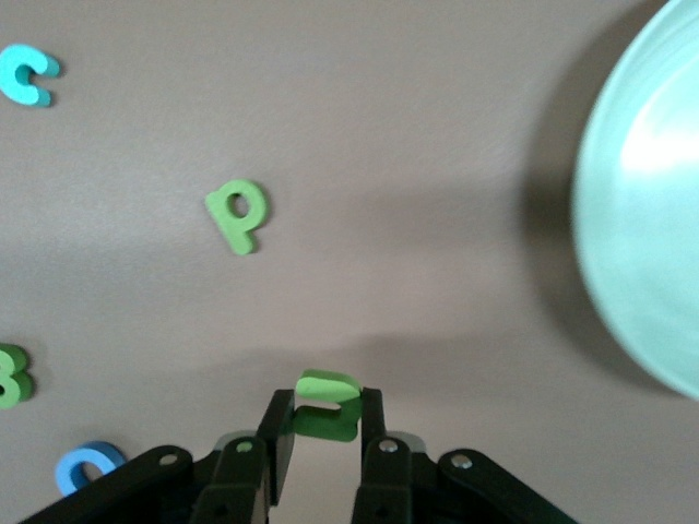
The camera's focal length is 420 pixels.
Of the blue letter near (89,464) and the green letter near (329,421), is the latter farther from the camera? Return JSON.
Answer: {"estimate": false}
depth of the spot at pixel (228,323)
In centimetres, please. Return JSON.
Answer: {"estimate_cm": 20.9}
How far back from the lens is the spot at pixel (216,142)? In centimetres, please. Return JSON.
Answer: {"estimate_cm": 19.6}
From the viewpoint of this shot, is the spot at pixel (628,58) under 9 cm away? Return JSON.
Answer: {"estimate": false}
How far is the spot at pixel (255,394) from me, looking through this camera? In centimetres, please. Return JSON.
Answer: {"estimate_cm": 21.4}
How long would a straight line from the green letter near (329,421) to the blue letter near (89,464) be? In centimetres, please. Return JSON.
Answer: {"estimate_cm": 15.4}
